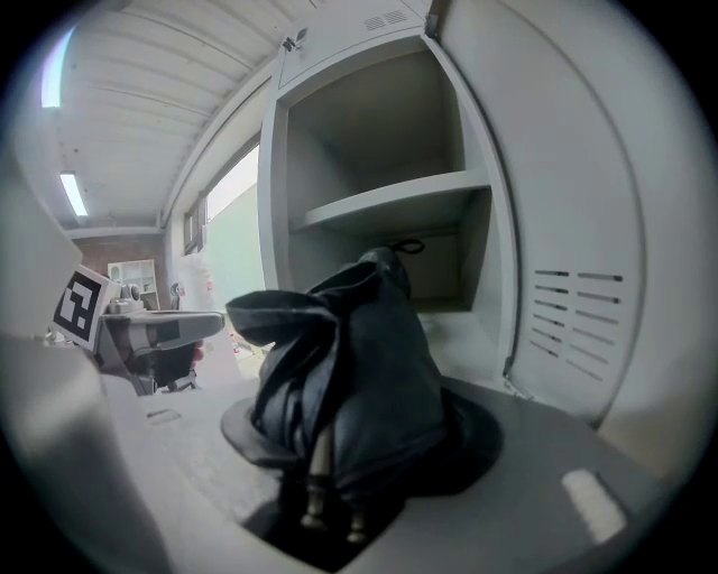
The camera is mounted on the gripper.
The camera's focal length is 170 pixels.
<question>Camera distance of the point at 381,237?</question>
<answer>approximately 0.539 meters</answer>
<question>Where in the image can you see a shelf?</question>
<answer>393,204</answer>
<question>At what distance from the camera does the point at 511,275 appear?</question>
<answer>approximately 0.107 meters</answer>
